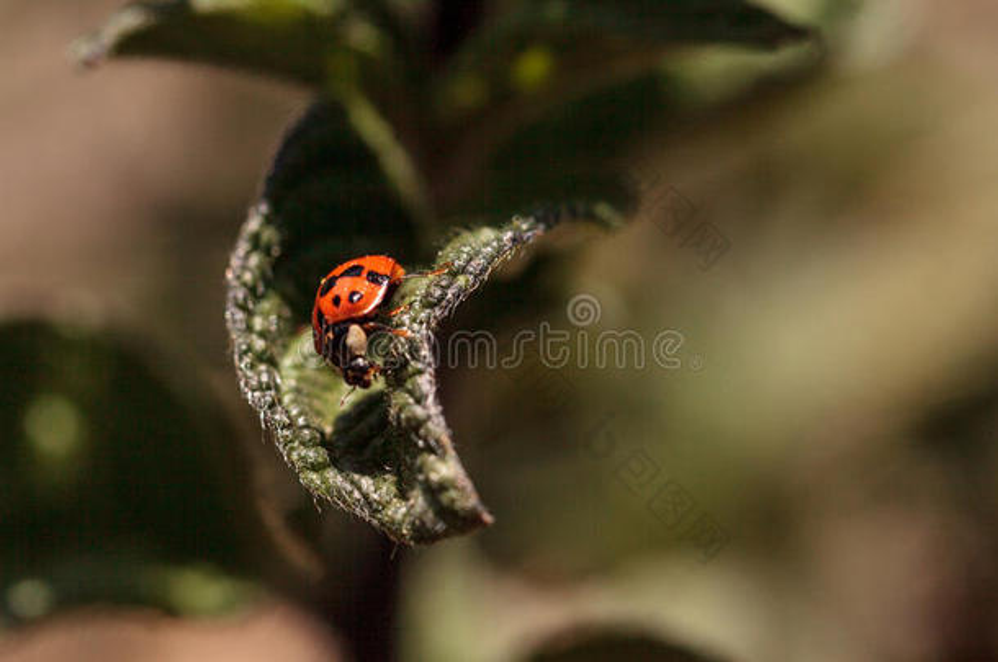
Q: Let me check the distance from the green leaf at pixel (305, 391) to the spot at pixel (118, 489). Use mm. Reply in plain English.
A: Best guess: 31 millimetres.
Q: Let me check the distance from the spot at pixel (341, 363) to the spot at pixel (169, 494). Use mm. Reply in plain English.
A: Best guess: 30 millimetres.
Q: What is the distance between the camera and the green leaf at pixel (305, 391)? Use mm. Reply in plain English.
A: The camera is 81 millimetres from the green leaf at pixel (305, 391).
Q: Camera-to-spot at pixel (118, 489) range? Use mm. Reply in plain English.
A: Roughly 107 millimetres.
Q: Say the depth of the spot at pixel (169, 494). Use mm. Reply in plain English.
A: Its depth is about 107 millimetres.
Q: The spot at pixel (33, 321) or the spot at pixel (341, 363): which one is farther away from the camera? Reply in plain English.
A: The spot at pixel (33, 321), I'd say.
